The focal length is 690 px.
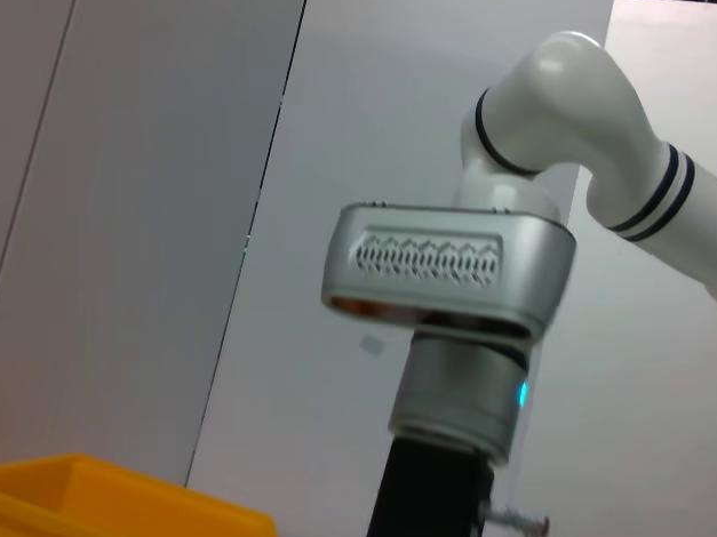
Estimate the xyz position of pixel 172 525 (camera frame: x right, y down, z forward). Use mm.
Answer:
(-140, 194, 527)

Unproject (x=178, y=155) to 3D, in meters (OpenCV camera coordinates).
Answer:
(-0.190, -0.120, 0.740)

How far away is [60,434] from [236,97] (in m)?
0.427

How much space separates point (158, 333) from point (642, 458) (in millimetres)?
2256

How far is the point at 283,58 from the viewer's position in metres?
0.939

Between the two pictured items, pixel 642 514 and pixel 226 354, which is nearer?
pixel 226 354

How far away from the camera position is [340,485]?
0.860m

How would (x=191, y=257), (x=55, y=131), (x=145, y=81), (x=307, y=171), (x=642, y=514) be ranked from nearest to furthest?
1. (x=55, y=131)
2. (x=145, y=81)
3. (x=191, y=257)
4. (x=307, y=171)
5. (x=642, y=514)

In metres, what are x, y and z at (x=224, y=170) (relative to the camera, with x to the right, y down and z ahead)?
(-0.162, -0.118, 0.842)

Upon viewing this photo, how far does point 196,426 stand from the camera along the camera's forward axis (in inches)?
35.09

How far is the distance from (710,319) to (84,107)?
247.3 centimetres

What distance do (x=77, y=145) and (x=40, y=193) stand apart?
0.184 ft

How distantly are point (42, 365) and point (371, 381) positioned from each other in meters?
0.401

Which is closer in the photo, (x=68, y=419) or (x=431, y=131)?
(x=68, y=419)

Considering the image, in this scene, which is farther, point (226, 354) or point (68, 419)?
point (226, 354)

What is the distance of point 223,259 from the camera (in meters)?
0.878

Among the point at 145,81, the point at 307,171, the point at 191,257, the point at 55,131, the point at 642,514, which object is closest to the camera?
the point at 55,131

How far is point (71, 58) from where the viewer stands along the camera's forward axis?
0.570 meters

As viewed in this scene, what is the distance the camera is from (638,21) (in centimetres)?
273.9

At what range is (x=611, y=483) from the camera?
2555mm

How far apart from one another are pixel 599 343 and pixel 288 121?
6.521 ft

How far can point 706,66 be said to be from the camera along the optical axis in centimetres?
263.5

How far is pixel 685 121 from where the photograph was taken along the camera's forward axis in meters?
2.616
